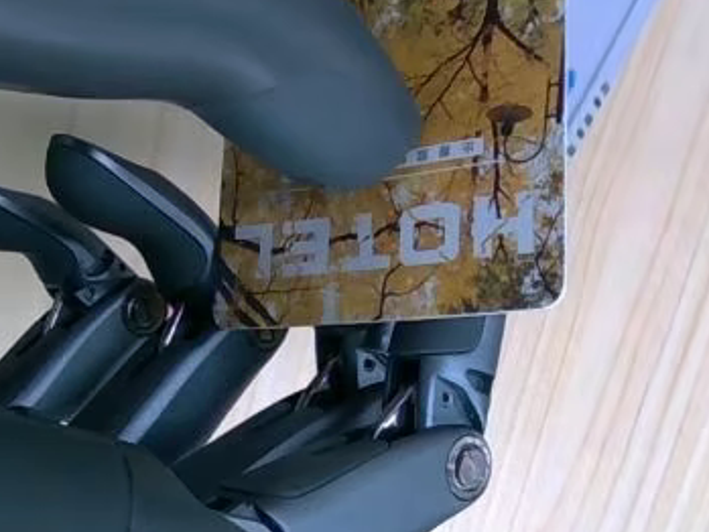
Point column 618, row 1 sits 20.9 centimetres from the camera.
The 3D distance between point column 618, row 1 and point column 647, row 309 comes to 8.4 centimetres.
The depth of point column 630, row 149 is 22.5 centimetres.
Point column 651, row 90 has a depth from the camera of 22.2 centimetres.
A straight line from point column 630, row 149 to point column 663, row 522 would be 11.8 centimetres long.
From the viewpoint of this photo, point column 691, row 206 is 23.5 centimetres away.
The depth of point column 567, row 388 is 24.1 centimetres.
